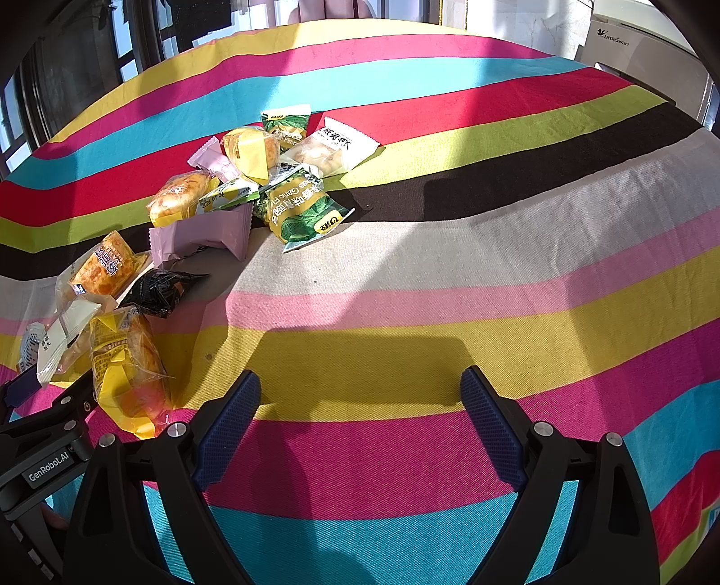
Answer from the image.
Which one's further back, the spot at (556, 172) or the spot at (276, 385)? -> Looks like the spot at (556, 172).
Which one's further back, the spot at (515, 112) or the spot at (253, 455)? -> Looks like the spot at (515, 112).
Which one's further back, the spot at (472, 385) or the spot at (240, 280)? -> Looks like the spot at (240, 280).
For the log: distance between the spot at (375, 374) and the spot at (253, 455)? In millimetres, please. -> Around 66 mm.
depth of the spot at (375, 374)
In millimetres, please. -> About 122 mm.
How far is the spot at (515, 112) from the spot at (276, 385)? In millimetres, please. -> Roughly 281 mm in a straight line.
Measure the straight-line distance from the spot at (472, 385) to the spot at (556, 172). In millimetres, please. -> Close to 170 mm.
